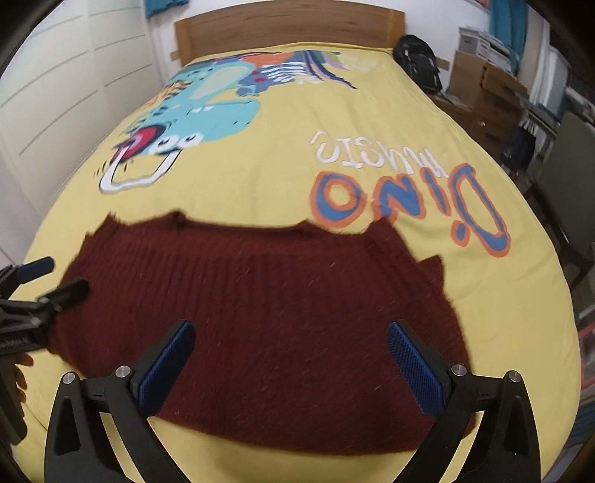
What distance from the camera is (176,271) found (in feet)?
0.794

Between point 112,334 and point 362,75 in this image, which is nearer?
point 112,334

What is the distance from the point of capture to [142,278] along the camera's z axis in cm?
23.8

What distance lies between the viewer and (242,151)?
39.7cm

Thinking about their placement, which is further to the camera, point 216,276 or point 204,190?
point 204,190

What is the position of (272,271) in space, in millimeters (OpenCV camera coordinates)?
(-22, 17, 239)

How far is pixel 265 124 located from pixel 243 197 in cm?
26.3

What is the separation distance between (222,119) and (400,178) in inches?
18.51

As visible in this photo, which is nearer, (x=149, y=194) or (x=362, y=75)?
(x=149, y=194)

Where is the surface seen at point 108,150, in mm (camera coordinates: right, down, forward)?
(-632, -355, 535)

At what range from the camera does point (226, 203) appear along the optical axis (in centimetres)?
31.5

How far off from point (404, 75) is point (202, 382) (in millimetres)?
1450

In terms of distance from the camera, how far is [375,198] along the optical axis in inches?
12.10

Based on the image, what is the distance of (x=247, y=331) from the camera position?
0.660 feet

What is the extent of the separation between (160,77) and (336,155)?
6.334 feet

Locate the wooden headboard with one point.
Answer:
(290, 29)

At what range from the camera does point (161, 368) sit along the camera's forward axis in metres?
0.068

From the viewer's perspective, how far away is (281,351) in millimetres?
191
